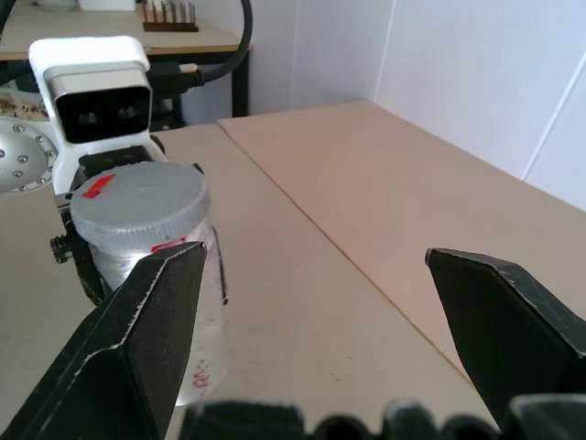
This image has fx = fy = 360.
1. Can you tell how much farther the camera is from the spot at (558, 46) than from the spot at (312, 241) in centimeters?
7.3
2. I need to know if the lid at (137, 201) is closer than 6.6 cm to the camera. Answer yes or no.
no
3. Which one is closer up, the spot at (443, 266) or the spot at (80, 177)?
spot at (443, 266)
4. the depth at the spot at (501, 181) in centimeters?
59.6
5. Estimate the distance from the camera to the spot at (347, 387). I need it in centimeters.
28.8
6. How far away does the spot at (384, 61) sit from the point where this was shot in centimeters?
79.7
